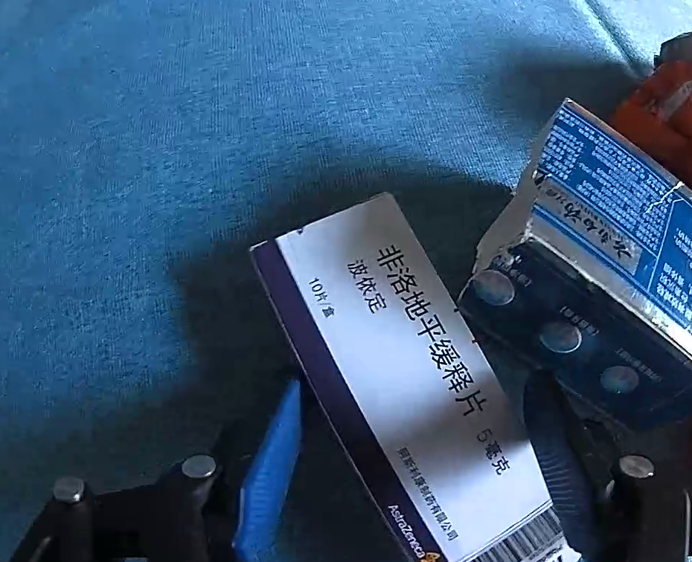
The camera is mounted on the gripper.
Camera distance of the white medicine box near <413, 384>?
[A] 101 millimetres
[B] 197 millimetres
A
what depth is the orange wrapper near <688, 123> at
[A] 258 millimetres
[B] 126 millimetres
B
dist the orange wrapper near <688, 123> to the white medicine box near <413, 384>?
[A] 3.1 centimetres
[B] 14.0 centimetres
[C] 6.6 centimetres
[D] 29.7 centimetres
B
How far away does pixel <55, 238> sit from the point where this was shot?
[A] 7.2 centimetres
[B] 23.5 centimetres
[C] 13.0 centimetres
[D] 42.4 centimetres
C
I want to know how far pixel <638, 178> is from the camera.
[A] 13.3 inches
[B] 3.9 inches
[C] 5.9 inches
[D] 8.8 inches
B
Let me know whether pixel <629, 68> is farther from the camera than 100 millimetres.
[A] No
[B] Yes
B
